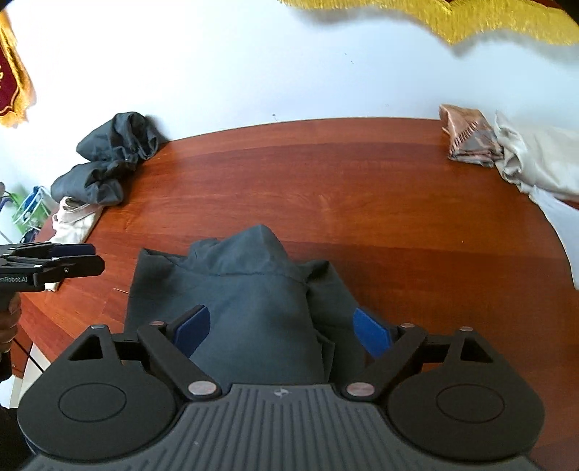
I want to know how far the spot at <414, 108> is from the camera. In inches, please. 18.7 in
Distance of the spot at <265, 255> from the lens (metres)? 0.235 m
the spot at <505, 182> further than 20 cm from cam yes
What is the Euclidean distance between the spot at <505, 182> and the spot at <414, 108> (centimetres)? 25.0 cm
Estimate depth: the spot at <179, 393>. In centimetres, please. 5.6 cm
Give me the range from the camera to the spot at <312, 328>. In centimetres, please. 21.9 cm
